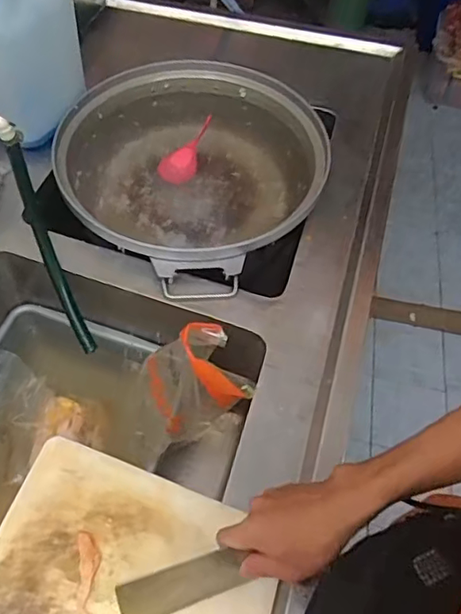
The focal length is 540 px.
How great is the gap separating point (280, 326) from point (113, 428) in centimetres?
37.2

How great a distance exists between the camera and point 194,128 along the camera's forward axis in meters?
1.045

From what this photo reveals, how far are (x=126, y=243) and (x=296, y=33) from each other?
70.3 cm

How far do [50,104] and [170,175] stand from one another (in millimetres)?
245

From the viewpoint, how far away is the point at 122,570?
0.601m

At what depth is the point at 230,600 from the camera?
59.2cm

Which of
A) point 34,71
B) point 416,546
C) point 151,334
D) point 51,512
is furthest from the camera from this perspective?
point 151,334

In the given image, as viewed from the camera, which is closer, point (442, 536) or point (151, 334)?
point (442, 536)

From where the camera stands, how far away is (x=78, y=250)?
2.694 ft

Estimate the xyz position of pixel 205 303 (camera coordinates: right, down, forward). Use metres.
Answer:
(-0.040, -0.008, 0.787)

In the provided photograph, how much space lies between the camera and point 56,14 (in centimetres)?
78.9

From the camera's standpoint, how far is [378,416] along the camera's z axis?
1.622 metres

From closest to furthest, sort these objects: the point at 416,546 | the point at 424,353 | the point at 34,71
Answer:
the point at 416,546 < the point at 34,71 < the point at 424,353

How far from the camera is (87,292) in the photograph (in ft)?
2.664

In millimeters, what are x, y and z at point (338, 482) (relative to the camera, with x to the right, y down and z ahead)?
(96, 158, 539)

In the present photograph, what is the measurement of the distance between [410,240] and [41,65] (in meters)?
1.478

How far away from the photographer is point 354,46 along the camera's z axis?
3.742 feet

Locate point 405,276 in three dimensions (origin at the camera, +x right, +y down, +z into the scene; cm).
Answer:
(61.4, -12.3, 201.1)

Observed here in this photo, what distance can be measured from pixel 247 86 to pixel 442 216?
3.814 ft

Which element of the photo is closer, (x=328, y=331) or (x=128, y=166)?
(x=328, y=331)

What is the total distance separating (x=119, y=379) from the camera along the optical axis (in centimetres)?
96.2

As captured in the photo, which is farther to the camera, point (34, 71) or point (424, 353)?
point (424, 353)

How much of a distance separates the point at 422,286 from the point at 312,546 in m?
1.611
